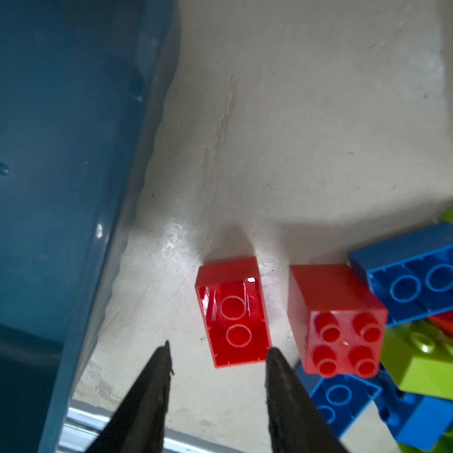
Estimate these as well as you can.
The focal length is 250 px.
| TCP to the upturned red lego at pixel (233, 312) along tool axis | 0.027 m. |
